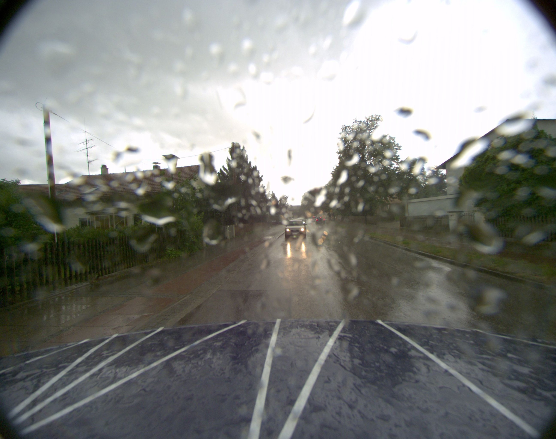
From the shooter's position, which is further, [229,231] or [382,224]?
[382,224]

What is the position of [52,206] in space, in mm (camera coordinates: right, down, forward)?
(-7906, -530, 6815)

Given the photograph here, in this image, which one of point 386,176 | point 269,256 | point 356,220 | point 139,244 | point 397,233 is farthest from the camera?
point 356,220

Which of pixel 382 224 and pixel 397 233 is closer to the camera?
pixel 397 233

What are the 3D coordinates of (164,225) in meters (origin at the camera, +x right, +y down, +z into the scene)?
(-4.78, 0.16, 8.12)

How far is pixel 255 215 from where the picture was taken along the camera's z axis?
76.4 feet

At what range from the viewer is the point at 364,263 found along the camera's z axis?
6.90 metres

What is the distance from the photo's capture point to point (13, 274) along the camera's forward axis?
337 cm

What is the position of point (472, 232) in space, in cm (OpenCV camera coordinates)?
(974, 57, 981)

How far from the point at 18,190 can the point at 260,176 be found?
1800cm

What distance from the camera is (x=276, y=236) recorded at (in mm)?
16845

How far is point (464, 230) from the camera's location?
10632mm

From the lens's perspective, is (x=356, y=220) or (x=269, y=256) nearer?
(x=269, y=256)

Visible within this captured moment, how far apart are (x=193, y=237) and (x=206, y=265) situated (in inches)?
130

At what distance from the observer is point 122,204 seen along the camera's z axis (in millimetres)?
16627

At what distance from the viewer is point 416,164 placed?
25198 mm

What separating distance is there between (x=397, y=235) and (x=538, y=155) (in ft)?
23.4

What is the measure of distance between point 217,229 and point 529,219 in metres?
15.9

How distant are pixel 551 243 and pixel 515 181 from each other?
260 centimetres

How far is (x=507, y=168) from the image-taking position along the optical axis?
814cm

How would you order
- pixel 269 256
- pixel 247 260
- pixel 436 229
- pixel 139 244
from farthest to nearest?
pixel 436 229 > pixel 269 256 > pixel 247 260 > pixel 139 244

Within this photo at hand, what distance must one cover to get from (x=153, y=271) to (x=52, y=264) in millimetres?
2640

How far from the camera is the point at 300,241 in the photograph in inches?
542
